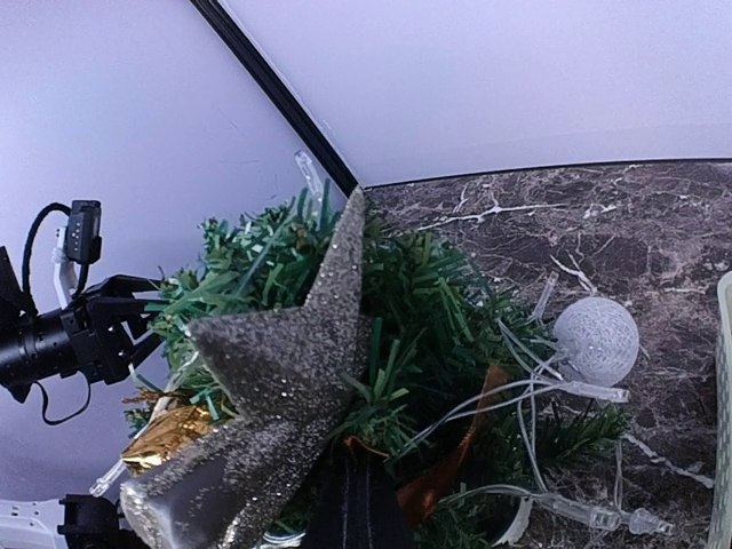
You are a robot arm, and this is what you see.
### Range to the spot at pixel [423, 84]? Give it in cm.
around 55.1cm

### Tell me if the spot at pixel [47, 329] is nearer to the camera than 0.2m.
no

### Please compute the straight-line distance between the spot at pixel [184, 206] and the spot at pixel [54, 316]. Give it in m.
around 0.396m

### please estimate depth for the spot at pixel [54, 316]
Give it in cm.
around 26.5cm

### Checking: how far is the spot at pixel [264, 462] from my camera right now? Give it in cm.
around 7.7cm

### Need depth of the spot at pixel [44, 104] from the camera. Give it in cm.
around 44.4cm

